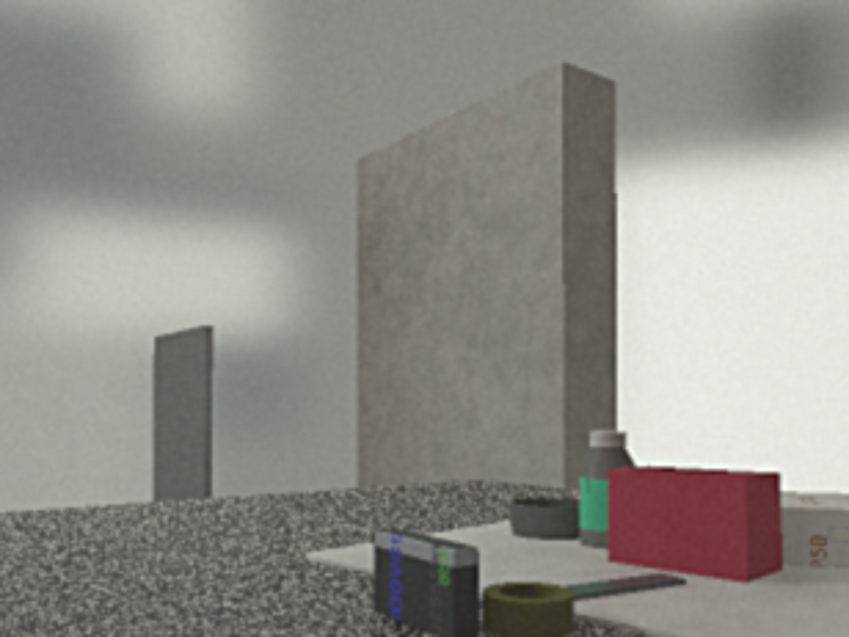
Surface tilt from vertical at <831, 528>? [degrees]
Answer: 0
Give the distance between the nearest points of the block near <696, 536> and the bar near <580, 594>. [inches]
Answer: 1.0
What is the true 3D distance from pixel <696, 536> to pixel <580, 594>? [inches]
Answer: 4.7
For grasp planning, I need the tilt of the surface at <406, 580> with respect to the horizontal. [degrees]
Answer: 90
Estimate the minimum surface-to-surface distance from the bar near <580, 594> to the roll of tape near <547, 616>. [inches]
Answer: 1.1
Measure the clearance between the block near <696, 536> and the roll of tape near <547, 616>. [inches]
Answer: 6.0
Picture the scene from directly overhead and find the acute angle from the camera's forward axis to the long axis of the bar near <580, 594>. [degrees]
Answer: 62
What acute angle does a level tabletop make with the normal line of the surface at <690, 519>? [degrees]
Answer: 0
